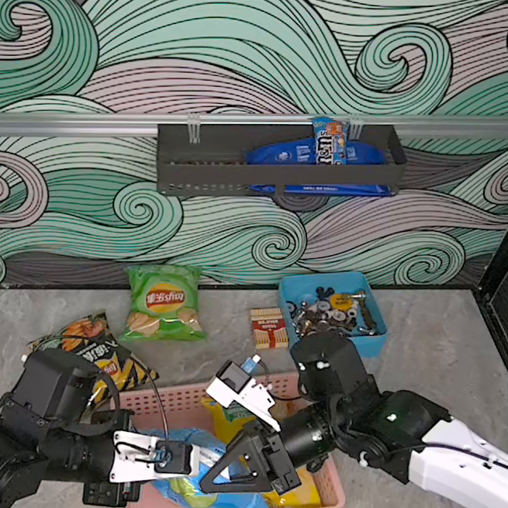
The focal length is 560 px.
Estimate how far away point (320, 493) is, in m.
0.910
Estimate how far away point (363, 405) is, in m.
0.600
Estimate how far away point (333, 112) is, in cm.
97.2
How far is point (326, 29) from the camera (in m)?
0.871
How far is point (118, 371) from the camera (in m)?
1.017
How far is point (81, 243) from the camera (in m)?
1.221
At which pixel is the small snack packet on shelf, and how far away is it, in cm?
(330, 133), 92.5 cm
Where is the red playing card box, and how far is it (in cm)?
(270, 332), 113.5 cm
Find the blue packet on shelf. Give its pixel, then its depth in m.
(291, 151), 0.949 m
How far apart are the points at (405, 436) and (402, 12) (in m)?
0.671
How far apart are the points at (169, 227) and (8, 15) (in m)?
0.469
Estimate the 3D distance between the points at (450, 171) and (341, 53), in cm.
32.6
